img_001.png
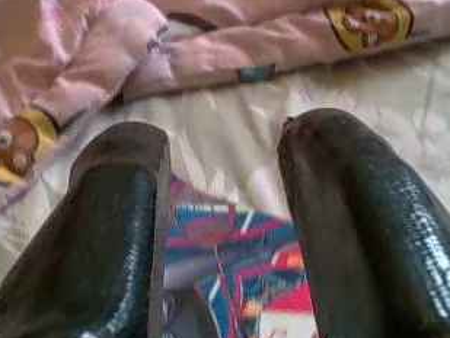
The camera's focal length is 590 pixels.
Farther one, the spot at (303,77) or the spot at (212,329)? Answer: spot at (303,77)
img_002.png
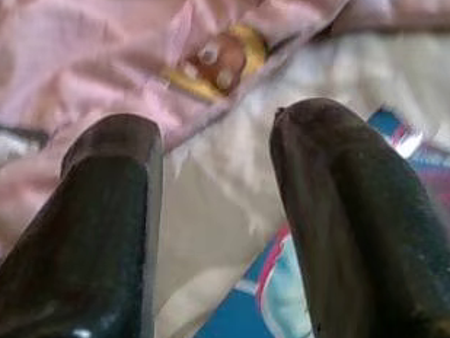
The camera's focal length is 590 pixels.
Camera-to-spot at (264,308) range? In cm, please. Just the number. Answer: 28.4
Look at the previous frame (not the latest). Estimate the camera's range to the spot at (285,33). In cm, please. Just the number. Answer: 50.8
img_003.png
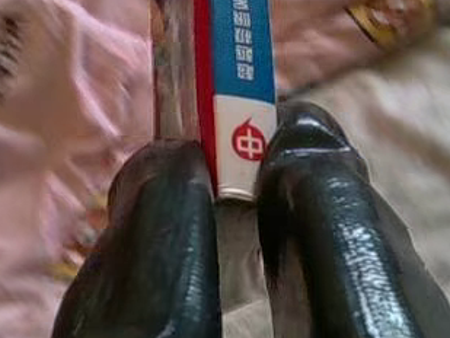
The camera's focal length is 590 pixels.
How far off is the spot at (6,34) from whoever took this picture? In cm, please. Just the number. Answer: 46.5
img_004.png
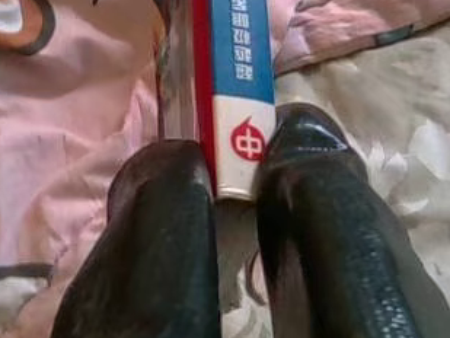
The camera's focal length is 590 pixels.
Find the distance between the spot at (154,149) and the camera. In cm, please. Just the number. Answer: 8.9
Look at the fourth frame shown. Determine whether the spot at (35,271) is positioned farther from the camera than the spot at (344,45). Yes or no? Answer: no
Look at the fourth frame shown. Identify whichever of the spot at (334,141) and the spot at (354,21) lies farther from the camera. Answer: spot at (354,21)
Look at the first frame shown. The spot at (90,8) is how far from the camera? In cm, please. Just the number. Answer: 45.8
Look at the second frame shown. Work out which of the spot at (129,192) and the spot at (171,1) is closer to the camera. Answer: spot at (129,192)
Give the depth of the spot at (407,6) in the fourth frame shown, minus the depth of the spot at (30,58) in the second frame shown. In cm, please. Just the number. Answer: 11.5
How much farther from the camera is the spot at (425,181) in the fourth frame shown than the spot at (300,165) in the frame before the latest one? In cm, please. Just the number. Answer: 33.1
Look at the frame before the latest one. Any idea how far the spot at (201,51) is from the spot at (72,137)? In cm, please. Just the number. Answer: 35.7
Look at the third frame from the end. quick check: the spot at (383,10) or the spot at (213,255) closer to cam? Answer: spot at (213,255)
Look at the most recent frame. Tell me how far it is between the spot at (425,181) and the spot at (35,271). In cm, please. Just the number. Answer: 27.1
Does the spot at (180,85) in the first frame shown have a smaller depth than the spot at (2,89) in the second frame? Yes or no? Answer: no
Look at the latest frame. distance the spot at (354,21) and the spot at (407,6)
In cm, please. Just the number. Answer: 4.7
